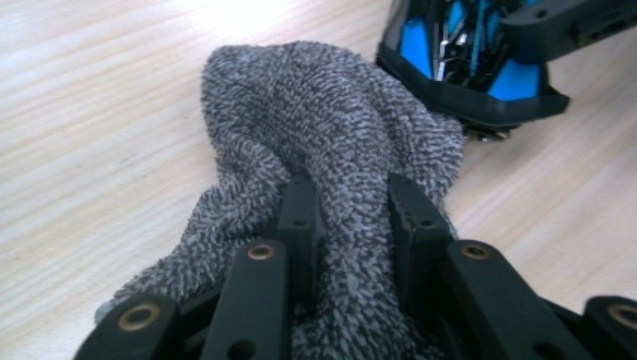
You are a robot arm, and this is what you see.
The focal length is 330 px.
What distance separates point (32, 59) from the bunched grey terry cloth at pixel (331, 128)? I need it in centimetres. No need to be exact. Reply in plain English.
In the real scene, point (32, 59) and the bunched grey terry cloth at pixel (331, 128) are separated by 15 centimeters, point to point.

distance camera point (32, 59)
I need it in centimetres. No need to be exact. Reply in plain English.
The distance between the lens and point (32, 59) is 15 centimeters.

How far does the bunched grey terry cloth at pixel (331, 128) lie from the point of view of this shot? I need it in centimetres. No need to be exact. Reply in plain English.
The distance from the camera to the bunched grey terry cloth at pixel (331, 128) is 9 centimeters.

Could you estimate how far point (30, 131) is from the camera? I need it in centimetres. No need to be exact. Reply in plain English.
Point (30, 131) lies at roughly 13 centimeters from the camera.

